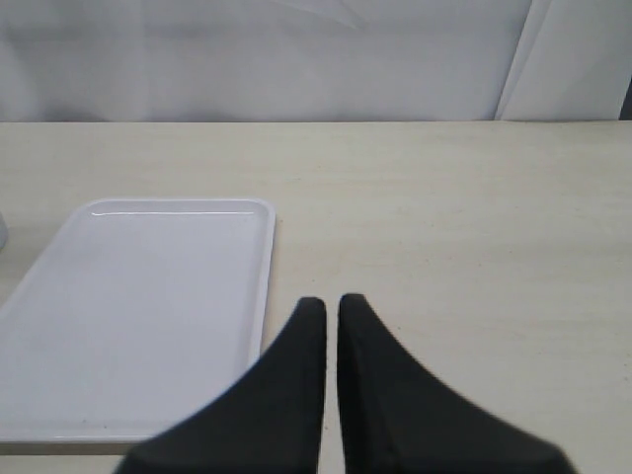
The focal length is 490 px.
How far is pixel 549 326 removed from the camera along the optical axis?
357 mm

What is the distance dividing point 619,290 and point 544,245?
70 millimetres

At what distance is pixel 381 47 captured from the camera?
23.85 inches

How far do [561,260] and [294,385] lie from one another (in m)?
0.408

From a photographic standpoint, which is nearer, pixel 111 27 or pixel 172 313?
pixel 172 313

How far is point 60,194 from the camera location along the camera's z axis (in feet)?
1.688

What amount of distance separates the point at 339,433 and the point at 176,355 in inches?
4.85

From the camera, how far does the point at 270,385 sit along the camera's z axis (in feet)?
0.244

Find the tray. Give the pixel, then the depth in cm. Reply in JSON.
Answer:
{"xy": [148, 296], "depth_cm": 38.3}

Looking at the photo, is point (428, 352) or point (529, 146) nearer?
point (428, 352)

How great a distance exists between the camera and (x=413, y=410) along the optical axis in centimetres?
6.7

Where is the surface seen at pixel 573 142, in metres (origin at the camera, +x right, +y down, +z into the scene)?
(0.323, -0.093, 0.615)

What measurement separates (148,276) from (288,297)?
0.394ft

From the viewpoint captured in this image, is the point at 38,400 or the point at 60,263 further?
the point at 60,263

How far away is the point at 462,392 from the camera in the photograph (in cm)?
31.0

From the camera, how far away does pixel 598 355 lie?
1.101 feet

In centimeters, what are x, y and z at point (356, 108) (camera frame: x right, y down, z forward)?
(5.6, -14.7, 65.9)

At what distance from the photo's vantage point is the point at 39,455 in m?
0.278
